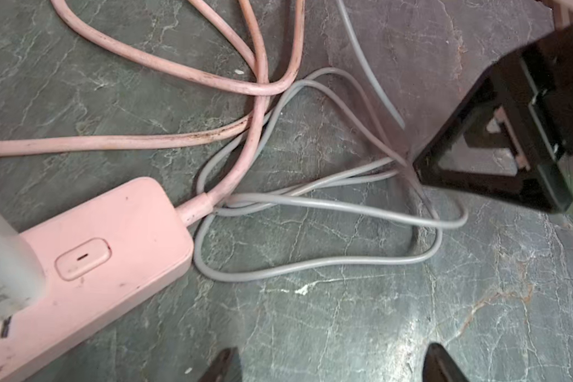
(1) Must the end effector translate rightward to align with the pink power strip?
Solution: no
